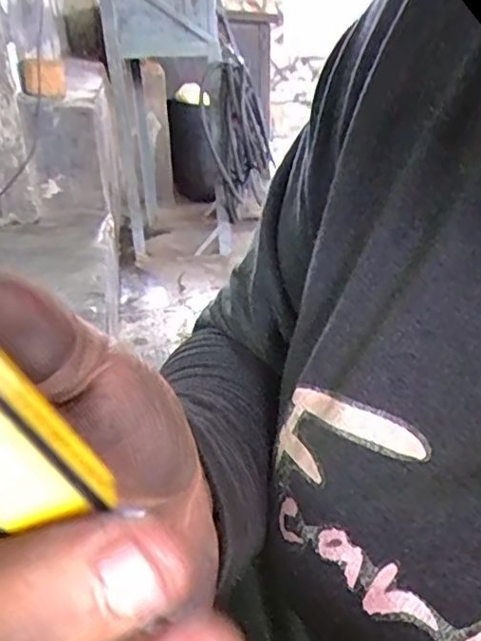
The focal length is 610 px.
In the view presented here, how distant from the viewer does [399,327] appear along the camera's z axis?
18.6cm

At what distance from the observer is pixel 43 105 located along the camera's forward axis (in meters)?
1.493

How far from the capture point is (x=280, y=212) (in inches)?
11.63

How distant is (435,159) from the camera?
0.194 metres

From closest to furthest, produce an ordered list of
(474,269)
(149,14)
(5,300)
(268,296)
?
(5,300), (474,269), (268,296), (149,14)

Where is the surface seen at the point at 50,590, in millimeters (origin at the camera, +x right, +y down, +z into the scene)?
(-21, 30, 66)

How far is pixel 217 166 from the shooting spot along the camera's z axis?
1828 millimetres

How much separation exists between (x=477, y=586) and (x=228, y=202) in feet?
5.961

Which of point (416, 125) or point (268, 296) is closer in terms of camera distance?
point (416, 125)

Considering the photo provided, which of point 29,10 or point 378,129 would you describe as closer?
point 378,129

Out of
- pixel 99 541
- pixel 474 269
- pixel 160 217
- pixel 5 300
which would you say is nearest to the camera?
pixel 99 541

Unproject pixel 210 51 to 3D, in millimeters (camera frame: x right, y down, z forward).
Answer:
(-80, -730, 1798)

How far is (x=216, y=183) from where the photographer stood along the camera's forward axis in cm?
185.1

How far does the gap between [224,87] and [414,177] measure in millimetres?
1690

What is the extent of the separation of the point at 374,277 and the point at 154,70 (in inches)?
87.46

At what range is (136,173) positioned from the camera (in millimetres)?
2179

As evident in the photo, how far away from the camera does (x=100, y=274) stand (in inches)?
53.05

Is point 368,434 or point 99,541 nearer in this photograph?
point 99,541

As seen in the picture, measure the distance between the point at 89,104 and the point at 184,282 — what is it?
529 mm

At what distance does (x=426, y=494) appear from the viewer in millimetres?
164

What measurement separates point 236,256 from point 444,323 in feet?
6.019

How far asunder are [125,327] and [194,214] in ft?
2.693

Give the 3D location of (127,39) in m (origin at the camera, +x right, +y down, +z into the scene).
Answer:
(-0.290, -0.722, 1.716)
